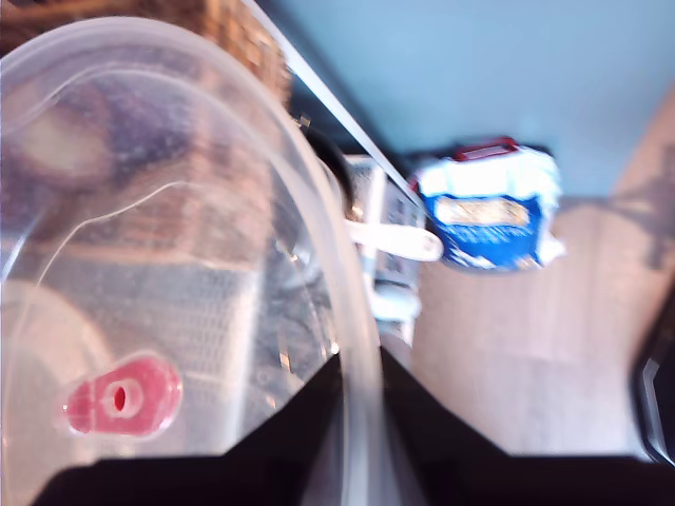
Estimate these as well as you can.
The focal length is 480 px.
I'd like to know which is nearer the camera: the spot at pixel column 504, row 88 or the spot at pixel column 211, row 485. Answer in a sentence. Comparing the spot at pixel column 504, row 88 with the spot at pixel column 211, row 485, the nearer to the camera is the spot at pixel column 211, row 485.
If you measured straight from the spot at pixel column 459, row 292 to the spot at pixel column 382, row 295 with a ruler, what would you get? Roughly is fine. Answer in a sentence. The Euclidean distance from the spot at pixel column 459, row 292 to the spot at pixel column 382, row 295 measures 0.37 m.
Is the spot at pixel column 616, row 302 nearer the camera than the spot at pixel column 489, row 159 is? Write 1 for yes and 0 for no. 0
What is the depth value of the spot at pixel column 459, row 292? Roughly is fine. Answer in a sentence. The distance from the camera to the spot at pixel column 459, row 292 is 1.13 m.
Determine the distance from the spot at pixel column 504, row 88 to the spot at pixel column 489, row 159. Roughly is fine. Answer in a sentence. The direct distance between the spot at pixel column 504, row 88 and the spot at pixel column 489, row 159 works out to 0.19 m.
